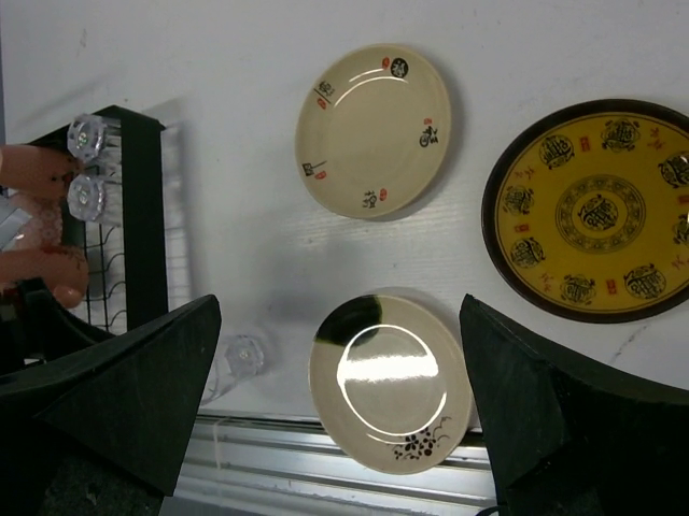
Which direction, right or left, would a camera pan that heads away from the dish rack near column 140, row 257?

Right.

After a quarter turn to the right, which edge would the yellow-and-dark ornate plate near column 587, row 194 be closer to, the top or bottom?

Bottom.

